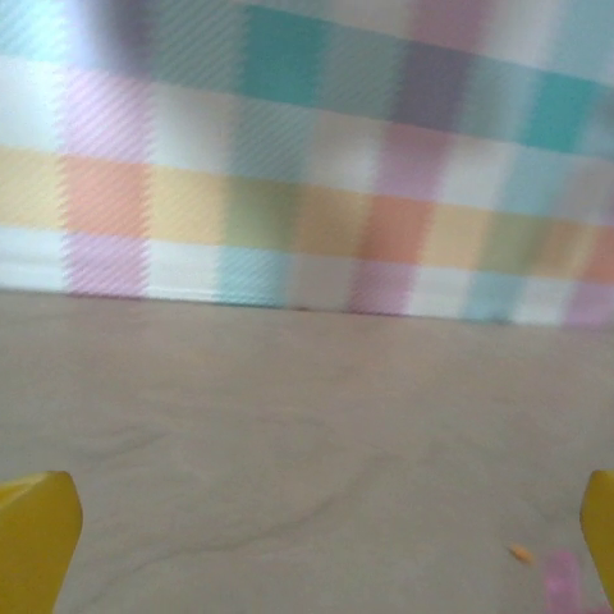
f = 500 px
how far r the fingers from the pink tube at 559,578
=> 37.0 centimetres
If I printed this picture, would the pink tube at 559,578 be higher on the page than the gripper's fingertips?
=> no
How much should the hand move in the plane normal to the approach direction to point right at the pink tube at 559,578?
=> right: 17.4 centimetres / down: 27.3 centimetres
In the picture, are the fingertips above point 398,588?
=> yes
